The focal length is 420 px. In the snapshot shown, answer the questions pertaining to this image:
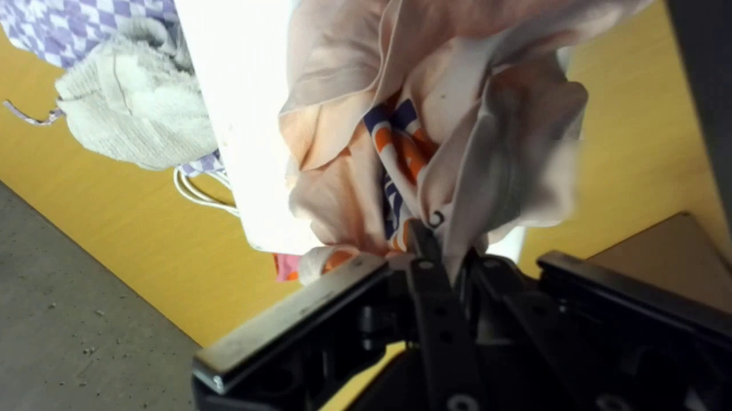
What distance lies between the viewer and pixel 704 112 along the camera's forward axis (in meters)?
0.42

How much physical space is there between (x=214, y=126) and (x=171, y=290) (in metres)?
0.54

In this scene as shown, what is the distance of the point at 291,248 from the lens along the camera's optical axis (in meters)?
0.42

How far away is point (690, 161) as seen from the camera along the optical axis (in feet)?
1.50

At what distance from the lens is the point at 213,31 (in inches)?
12.08

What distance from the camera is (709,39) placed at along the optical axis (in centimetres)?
38.6

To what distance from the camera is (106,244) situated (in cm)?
74.1

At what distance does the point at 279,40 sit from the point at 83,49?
235 millimetres

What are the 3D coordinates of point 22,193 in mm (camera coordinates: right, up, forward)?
(-575, 21, 705)

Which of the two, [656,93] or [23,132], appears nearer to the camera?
[656,93]

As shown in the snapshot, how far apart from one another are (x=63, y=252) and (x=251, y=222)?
538 millimetres

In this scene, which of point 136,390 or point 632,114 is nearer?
point 632,114

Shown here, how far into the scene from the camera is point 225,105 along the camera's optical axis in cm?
34.3

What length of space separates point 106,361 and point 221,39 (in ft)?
2.23

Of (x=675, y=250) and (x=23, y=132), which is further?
(x=23, y=132)

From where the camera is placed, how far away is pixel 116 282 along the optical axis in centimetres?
79.7

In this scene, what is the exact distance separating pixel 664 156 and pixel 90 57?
0.59 m

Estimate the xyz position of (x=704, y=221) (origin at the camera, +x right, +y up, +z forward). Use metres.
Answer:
(0.401, -0.019, 0.496)

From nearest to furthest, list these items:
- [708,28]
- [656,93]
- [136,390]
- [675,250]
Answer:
[708,28] → [656,93] → [675,250] → [136,390]

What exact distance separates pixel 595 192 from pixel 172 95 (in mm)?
477

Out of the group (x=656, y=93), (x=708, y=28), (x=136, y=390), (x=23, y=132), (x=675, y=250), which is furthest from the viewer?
(x=136, y=390)

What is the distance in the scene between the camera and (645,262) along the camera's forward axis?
1.591ft

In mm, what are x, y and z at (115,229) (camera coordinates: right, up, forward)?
(-423, -41, 711)
